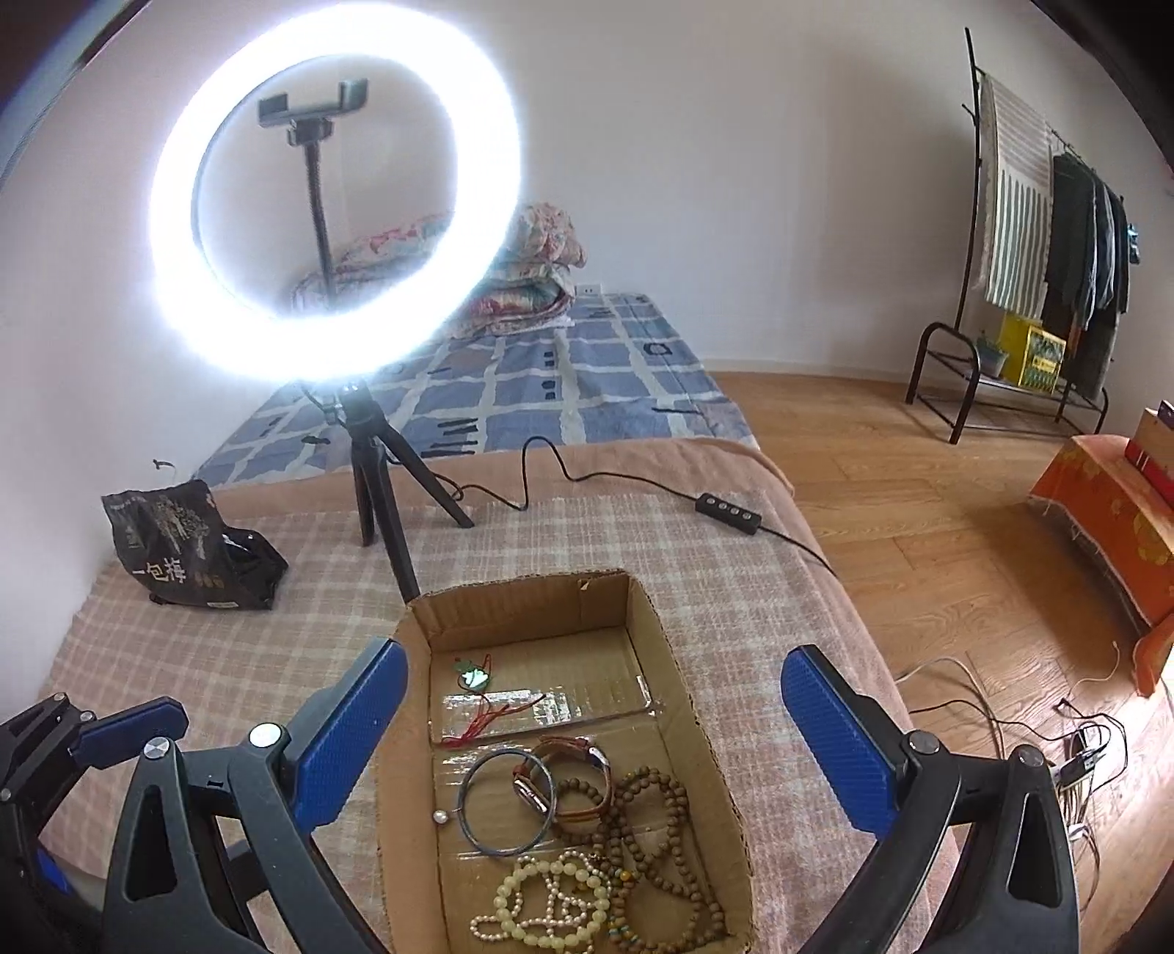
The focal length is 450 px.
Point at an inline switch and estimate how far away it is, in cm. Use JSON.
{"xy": [727, 508], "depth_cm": 44.3}
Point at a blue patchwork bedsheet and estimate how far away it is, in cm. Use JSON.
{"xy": [573, 368], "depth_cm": 83.5}
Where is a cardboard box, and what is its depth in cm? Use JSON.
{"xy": [514, 610], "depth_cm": 31.8}
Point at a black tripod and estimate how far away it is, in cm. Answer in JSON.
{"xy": [382, 478], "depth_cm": 33.0}
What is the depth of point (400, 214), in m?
1.164
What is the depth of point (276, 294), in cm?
84.8
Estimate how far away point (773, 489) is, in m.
0.500
